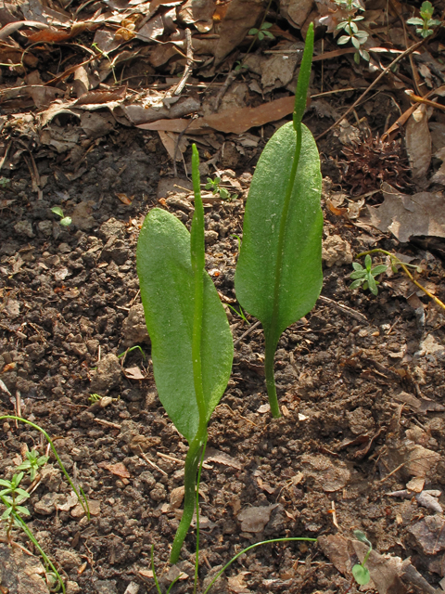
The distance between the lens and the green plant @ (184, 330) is 253 mm.
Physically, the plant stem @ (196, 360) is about 121 mm in length.
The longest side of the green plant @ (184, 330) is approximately 133 mm.
